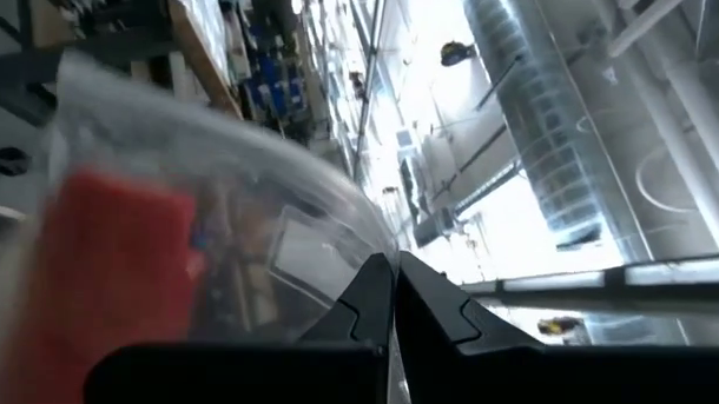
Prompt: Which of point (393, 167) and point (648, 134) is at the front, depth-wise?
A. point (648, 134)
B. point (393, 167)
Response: A. point (648, 134)

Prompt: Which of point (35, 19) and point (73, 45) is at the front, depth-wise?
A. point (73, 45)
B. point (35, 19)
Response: A. point (73, 45)

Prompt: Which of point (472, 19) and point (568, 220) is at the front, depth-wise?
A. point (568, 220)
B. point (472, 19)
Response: A. point (568, 220)

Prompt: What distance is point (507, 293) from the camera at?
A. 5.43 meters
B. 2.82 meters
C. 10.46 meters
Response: B. 2.82 meters

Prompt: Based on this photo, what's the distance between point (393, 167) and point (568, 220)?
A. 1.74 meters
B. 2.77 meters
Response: B. 2.77 meters

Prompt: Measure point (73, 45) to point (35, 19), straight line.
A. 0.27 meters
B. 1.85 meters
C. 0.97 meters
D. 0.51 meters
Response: D. 0.51 meters

